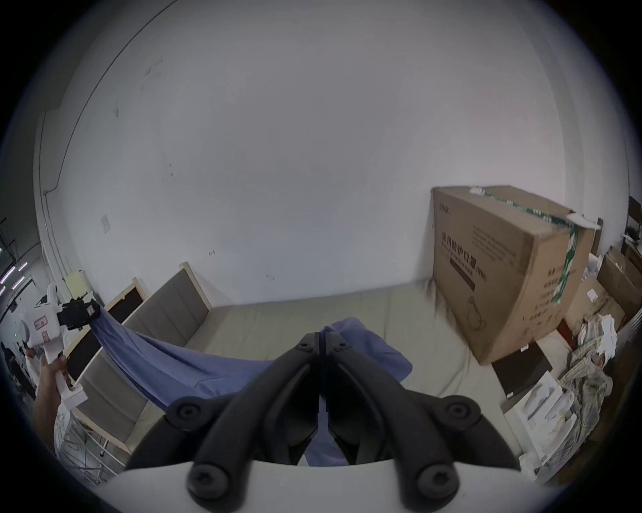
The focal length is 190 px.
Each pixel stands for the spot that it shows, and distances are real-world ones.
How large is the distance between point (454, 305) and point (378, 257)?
1.486ft

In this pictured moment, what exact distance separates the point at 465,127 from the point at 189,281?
72.09 inches

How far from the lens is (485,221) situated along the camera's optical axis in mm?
431

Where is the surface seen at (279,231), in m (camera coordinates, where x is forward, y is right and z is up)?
(0.944, -0.211, 0.128)

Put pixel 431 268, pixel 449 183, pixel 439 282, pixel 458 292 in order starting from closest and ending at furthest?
1. pixel 458 292
2. pixel 449 183
3. pixel 439 282
4. pixel 431 268

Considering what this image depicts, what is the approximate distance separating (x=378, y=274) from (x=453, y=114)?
92.5 centimetres

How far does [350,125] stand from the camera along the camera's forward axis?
0.69m

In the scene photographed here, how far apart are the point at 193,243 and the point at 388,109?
51.02 inches

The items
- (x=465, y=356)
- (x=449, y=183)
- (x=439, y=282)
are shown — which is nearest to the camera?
(x=465, y=356)

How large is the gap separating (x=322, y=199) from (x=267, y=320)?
2.284ft

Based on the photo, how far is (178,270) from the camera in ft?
3.70

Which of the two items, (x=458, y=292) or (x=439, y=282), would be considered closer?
(x=458, y=292)

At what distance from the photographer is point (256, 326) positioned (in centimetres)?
94.9

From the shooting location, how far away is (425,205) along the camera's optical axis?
81.1 cm

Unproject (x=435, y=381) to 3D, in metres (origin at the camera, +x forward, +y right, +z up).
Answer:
(0.471, 0.384, -0.420)

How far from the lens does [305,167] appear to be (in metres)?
0.79

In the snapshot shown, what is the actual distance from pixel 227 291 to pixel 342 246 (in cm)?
80.6

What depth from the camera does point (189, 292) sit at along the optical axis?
1.05 m

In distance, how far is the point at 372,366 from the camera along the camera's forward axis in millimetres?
72

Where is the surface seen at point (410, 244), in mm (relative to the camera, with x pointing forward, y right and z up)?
(906, 461, 62)

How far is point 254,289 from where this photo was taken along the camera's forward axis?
112.0 centimetres

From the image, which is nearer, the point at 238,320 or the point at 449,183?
the point at 449,183
